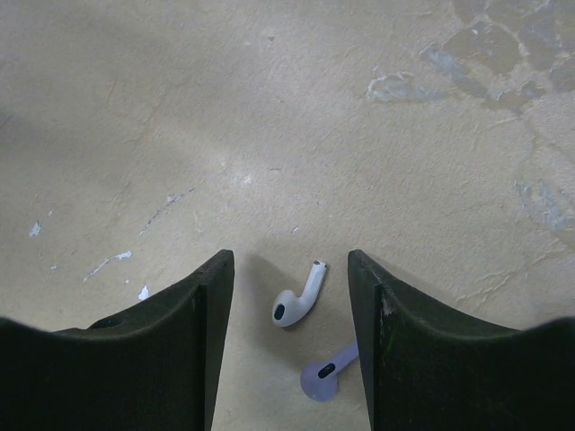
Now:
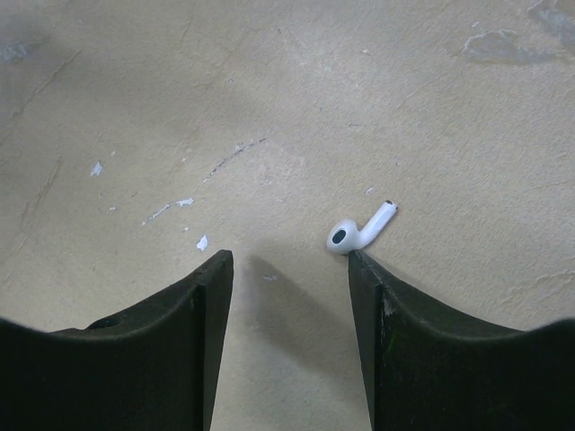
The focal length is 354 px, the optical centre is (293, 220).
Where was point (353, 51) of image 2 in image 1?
[268, 100]
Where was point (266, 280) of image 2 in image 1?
hidden
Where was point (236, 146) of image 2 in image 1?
[168, 198]
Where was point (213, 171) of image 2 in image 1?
[148, 224]
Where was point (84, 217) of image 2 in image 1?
[26, 278]
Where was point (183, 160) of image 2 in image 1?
[119, 214]
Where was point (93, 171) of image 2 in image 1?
[32, 231]
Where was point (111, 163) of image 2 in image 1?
[49, 223]
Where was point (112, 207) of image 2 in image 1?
[53, 266]
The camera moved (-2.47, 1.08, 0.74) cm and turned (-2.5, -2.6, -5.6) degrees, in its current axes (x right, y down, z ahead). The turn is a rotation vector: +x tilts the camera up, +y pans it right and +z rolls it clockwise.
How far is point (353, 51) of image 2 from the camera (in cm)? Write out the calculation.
In image 1: (268, 100)
Lens distortion: small
Without the rotation = (268, 100) rotated by (2.5, 2.6, 5.6) degrees = (297, 82)
Disparity in x = 297 - 353 = -56 px
Pixels from centre = 297 - 293 = 4 px
Depth = (focal length * move right - pixels from centre * move ahead) / disparity = (354 * (-2.47) - 4 * 0.74) / (-56) = (-874.38 - 2.96) / (-56) = -877.34 / (-56) = 15.7 cm
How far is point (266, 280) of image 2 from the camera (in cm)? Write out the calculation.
In image 1: hidden, so can't triangulate
Estimated depth ~ 16.2 cm
